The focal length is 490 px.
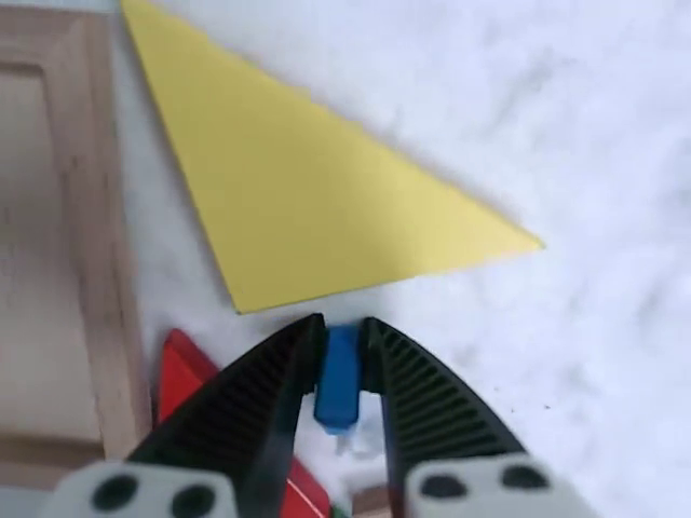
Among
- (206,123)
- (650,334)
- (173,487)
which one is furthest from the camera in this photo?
(650,334)

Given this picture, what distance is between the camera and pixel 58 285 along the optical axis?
11.9cm

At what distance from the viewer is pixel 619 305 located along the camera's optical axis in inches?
4.66

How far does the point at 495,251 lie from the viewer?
4.11 inches

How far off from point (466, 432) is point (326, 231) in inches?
1.89

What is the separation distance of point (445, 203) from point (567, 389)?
0.211 feet

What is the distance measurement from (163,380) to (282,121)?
0.235 feet

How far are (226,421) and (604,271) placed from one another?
0.296ft

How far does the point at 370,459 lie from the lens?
0.139 metres

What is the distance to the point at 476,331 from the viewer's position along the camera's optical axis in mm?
122

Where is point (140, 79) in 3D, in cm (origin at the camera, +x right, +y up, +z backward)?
(-4.5, 3.7, -10.1)

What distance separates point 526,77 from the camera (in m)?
0.099

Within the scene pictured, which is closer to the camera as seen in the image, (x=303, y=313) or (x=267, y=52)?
(x=267, y=52)

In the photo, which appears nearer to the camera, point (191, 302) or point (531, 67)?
point (531, 67)

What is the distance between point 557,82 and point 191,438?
9.8 cm

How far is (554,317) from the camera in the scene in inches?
4.72

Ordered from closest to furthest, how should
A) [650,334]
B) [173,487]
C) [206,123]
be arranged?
1. [173,487]
2. [206,123]
3. [650,334]

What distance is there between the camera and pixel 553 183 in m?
0.107

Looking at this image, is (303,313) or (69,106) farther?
(303,313)

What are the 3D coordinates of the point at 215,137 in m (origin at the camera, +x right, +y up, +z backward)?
(-0.028, 0.024, -0.097)

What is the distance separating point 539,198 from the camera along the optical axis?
0.109 m

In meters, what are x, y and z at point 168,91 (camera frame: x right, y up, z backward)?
(-0.036, 0.032, -0.094)

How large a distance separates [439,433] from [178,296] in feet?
0.233
